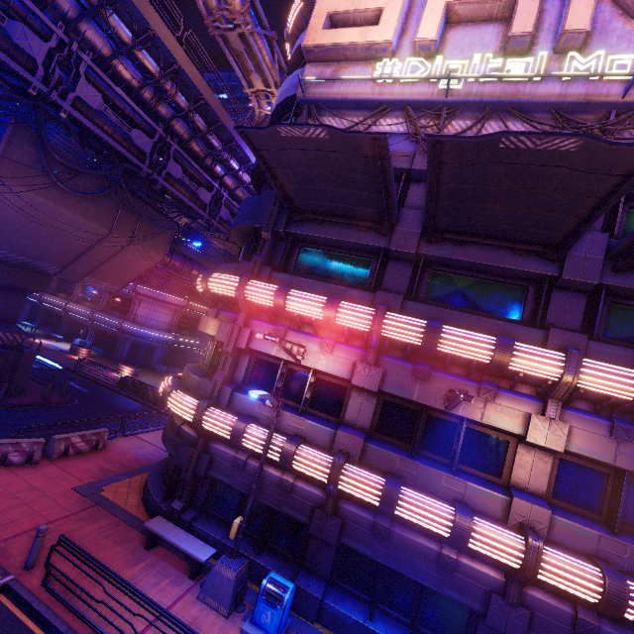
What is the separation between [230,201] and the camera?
23.0 m

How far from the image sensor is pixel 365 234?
443 inches

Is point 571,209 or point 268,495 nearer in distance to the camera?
point 571,209

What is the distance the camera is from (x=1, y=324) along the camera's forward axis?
59.7ft

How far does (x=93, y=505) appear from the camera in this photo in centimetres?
1147

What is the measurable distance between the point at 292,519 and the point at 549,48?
16.9 m

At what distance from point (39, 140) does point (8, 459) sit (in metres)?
12.7

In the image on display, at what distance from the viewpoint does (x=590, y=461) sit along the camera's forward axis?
8500mm

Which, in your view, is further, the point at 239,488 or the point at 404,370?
the point at 239,488

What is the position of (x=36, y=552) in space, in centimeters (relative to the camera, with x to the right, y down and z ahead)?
(-741, 621, 837)

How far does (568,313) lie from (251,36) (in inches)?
848

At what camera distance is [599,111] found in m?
9.21

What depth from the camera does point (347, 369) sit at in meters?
10.5

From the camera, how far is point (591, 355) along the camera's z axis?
8617 mm

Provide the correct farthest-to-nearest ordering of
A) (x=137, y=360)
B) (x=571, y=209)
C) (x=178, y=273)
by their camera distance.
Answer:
(x=137, y=360) → (x=178, y=273) → (x=571, y=209)

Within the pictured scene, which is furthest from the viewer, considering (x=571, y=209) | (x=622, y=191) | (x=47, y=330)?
(x=47, y=330)

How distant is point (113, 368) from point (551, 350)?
36608 millimetres

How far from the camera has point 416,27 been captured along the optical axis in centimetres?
1100

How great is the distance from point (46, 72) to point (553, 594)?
23.6 m

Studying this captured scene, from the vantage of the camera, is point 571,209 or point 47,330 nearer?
point 571,209

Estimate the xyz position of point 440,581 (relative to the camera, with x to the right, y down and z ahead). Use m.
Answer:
(3.36, 7.23, 8.65)

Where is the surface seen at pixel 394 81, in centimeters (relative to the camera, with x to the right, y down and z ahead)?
(266, -805, 1084)

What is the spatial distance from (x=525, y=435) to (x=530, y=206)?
6.08 metres
